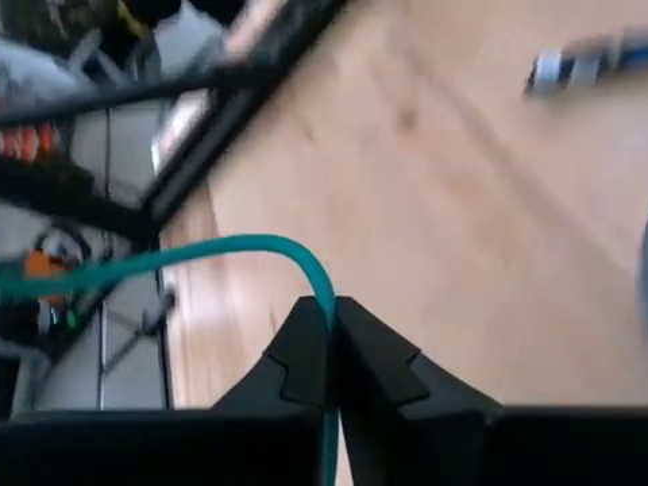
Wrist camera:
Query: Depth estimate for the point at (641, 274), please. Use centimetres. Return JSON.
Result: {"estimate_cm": 10.8}
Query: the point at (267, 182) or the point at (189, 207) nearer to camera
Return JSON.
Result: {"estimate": "point at (267, 182)"}
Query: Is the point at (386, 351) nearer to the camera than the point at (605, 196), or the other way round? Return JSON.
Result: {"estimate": "point at (386, 351)"}
